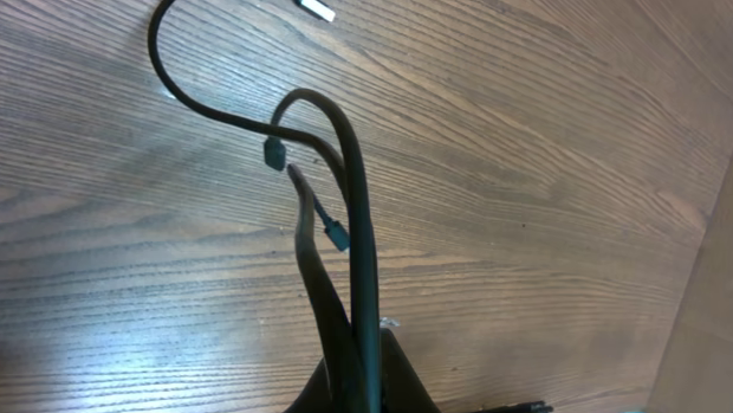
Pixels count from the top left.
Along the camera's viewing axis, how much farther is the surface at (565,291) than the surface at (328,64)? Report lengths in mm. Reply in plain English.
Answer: Looks like 243 mm.
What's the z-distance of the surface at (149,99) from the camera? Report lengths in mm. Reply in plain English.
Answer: It's roughly 256 mm from the lens.
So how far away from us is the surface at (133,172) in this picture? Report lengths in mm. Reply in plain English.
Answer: The camera is 260 mm from the surface at (133,172).
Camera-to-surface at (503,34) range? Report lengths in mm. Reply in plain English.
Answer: It's about 396 mm away.
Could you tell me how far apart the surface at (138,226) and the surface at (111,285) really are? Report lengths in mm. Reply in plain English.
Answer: My estimate is 45 mm.
